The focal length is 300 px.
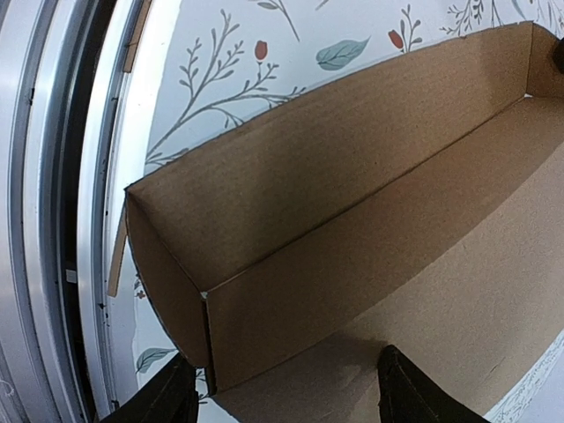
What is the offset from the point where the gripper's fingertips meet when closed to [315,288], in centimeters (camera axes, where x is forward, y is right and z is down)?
(1.1, 1.0, -2.5)

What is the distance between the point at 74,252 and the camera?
0.428 ft

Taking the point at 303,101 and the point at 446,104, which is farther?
the point at 446,104

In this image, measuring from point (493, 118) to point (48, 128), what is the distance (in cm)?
23.4

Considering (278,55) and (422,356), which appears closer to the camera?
(422,356)

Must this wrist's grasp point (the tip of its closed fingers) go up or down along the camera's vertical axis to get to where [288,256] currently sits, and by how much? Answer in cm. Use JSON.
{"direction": "up", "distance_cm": 3.3}

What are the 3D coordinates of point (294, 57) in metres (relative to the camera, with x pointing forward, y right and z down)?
(0.118, 0.005, -0.065)

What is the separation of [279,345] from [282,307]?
0.057 ft

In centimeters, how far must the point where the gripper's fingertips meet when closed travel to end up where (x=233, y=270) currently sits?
5.0

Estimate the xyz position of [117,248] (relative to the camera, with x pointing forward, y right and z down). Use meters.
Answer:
(0.134, -0.083, 0.019)

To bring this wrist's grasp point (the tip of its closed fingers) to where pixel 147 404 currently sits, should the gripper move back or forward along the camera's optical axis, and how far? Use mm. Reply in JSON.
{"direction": "back", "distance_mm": 34}

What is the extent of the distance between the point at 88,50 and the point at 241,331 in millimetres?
142

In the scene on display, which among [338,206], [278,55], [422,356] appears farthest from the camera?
[338,206]

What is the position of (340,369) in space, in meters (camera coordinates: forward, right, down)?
(0.086, 0.018, 0.051)

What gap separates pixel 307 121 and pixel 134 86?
0.264ft

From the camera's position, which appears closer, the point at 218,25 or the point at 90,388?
the point at 218,25

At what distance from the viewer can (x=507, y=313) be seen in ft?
0.351

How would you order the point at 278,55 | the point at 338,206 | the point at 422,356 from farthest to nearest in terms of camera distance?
the point at 338,206 > the point at 278,55 > the point at 422,356

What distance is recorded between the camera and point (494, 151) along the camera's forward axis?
0.120 metres

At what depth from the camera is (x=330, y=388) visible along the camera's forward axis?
8.6 centimetres

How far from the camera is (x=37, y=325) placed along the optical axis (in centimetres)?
11.3

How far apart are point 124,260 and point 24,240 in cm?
5.3

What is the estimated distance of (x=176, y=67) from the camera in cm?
10.7

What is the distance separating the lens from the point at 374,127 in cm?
13.0

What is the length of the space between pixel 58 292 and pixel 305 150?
146 mm

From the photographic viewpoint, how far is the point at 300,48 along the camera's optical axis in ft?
0.387

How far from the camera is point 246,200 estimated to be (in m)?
0.120
